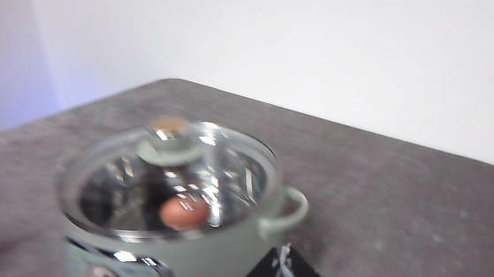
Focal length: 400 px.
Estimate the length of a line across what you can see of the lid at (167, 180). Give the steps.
Physical span ≈ 23.1 cm
Endpoints: (65, 214), (269, 148)
Span in pixels = √((269 - 65)² + (214 - 148)²) = 214 px
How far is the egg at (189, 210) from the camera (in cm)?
45.7
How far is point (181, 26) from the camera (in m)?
1.01
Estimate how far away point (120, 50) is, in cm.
117.5
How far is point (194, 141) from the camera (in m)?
0.43
